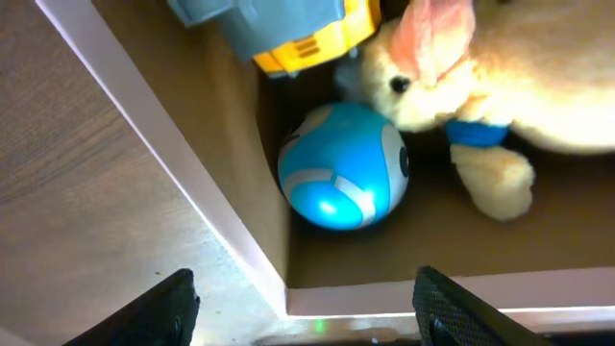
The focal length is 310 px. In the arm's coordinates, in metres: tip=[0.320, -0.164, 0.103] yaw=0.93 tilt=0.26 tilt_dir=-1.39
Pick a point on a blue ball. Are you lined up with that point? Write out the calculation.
Blue ball: at (343, 166)
Where the gripper would land: (324, 203)
Error right in the image ≈ 0.006 m
Error up in the image ≈ 0.013 m
Image right, in the arm's axes = (cos(yaw), sin(yaw)) = (cos(0.93), sin(0.93)) = (0.598, 0.802)
Image up, in the arm's axes = (-sin(yaw), cos(yaw)) = (-0.802, 0.598)
Move = error right × image right + error up × image up = 0.006 × (0.598, 0.802) + 0.013 × (-0.802, 0.598) = (-0.007, 0.013) m
New position = tip + move = (0.320, -0.164) + (-0.007, 0.013) = (0.313, -0.151) m
Distance to move = √((-0.007)² + 0.013²) = 0.015 m
Lined up (within 0.02 m)? 0.015 < 0.02, so yes
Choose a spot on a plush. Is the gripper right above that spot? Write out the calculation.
Plush: at (490, 77)
Where the gripper would land: (324, 203)
Error right in the image ≈ 0.054 m
Error up in the image ≈ 0.046 m
Image right, in the arm's axes = (cos(yaw), sin(yaw)) = (cos(0.93), sin(0.93)) = (0.598, 0.802)
Image up, in the arm's axes = (-sin(yaw), cos(yaw)) = (-0.802, 0.598)
Move = error right × image right + error up × image up = 0.054 × (0.598, 0.802) + 0.046 × (-0.802, 0.598) = (-0.005, 0.071) m
New position = tip + move = (0.320, -0.164) + (-0.005, 0.071) = (0.315, -0.093) m
Distance to move = √((-0.005)² + 0.071²) = 0.071 m
Lined up (within 0.02 m)? 0.071 ≥ 0.02, so no
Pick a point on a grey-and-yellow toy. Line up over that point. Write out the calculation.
Grey-and-yellow toy: at (280, 30)
Where the gripper would land: (324, 203)
Error right in the image ≈ -0.016 m
Error up in the image ≈ 0.063 m
Image right, in the arm's axes = (cos(yaw), sin(yaw)) = (cos(0.93), sin(0.93)) = (0.598, 0.802)
Image up, in the arm's axes = (-sin(yaw), cos(yaw)) = (-0.802, 0.598)
Move = error right × image right + error up × image up = -0.016 × (0.598, 0.802) + 0.063 × (-0.802, 0.598) = (-0.060, 0.025) m
New position = tip + move = (0.320, -0.164) + (-0.060, 0.025) = (0.260, -0.139) m
Distance to move = √((-0.060)² + 0.025²) = 0.065 m
Lined up before moving (within 0.02 m)? 0.065 ≥ 0.02, so no
